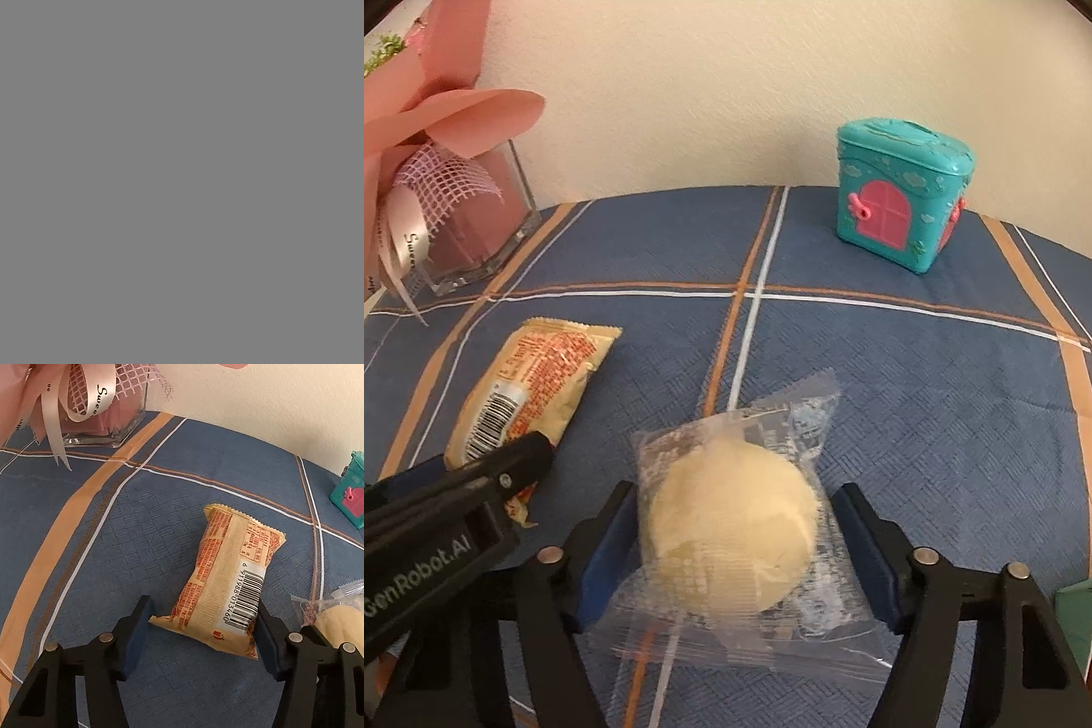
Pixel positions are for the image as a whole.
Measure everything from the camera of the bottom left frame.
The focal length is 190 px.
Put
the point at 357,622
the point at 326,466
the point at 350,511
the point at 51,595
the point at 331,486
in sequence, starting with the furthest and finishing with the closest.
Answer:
the point at 326,466 > the point at 331,486 > the point at 350,511 > the point at 51,595 > the point at 357,622

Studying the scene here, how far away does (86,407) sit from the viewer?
94 millimetres

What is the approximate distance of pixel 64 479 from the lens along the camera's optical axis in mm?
171

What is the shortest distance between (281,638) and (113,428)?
264 millimetres

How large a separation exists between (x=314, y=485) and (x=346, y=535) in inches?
3.36

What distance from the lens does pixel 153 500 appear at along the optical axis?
16.3cm

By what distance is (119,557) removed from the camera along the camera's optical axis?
0.442 feet

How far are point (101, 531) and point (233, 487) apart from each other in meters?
0.13

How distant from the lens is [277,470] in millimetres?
214

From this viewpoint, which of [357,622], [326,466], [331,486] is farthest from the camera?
[326,466]

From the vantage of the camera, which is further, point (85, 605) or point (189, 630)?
point (85, 605)

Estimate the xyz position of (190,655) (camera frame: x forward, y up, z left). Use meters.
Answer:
(0.107, -0.068, -0.004)

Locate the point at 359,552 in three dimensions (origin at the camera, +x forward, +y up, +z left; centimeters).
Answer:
(16.4, -0.7, -21.6)

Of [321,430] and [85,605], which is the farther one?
[321,430]

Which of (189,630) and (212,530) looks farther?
(212,530)

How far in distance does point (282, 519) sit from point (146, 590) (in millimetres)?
139

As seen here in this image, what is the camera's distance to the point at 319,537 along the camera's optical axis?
16.3 cm

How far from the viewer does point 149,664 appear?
0.10 metres

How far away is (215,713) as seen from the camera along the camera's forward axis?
8.7cm

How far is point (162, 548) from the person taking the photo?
14.2 cm

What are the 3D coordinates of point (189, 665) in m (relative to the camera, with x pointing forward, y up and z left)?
(0.103, -0.074, -0.004)

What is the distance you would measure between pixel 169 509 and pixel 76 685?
0.15m

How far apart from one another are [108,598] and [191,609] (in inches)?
2.37
